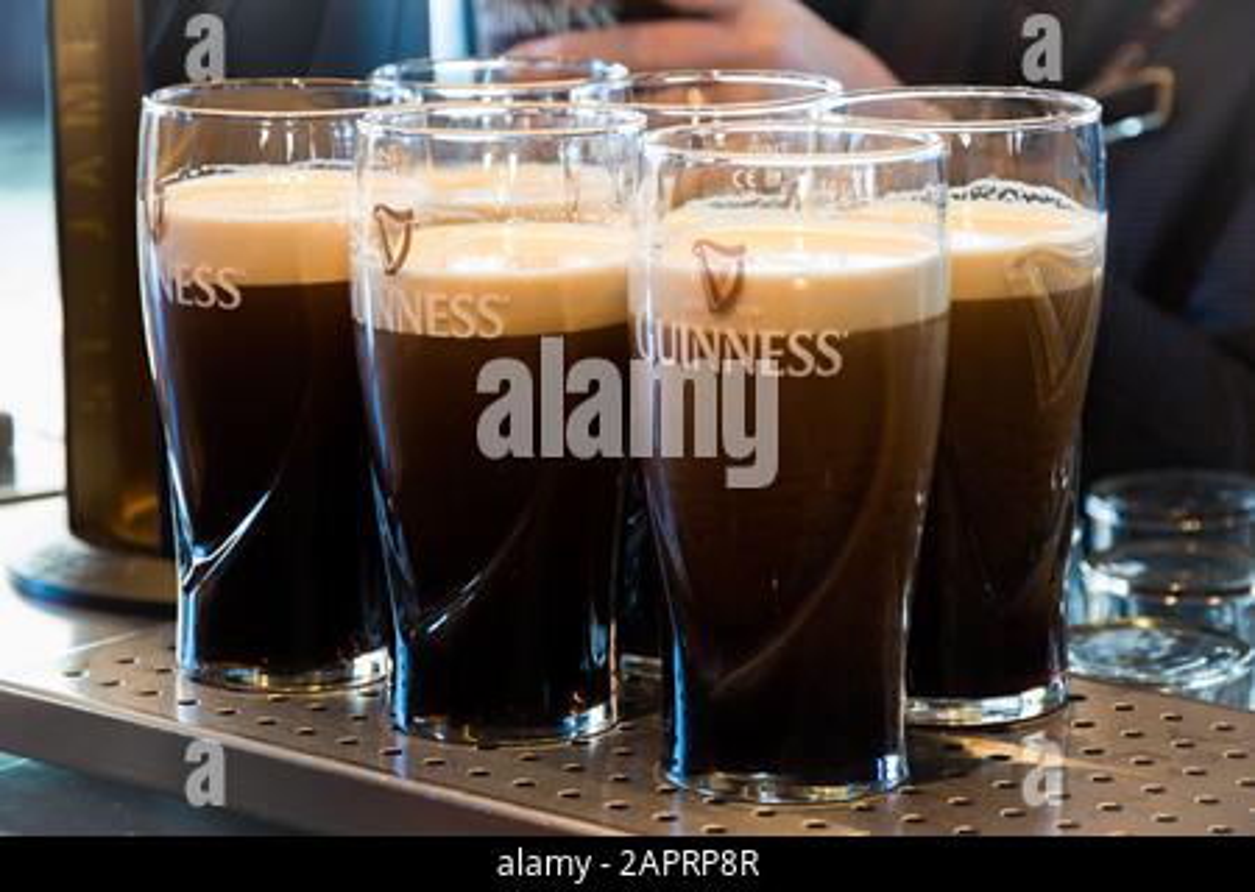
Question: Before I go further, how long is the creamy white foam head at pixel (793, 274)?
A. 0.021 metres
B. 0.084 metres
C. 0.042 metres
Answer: B

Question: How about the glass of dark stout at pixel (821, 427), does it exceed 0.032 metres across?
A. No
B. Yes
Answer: B

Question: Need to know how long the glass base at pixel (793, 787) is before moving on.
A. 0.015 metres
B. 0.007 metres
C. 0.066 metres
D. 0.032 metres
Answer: C

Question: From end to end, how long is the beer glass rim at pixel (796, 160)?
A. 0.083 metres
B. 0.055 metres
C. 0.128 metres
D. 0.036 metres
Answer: A

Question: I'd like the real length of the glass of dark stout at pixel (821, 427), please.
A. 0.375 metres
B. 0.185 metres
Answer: B

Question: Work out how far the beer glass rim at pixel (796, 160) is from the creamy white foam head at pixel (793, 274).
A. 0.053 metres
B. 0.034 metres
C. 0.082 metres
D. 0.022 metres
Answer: B

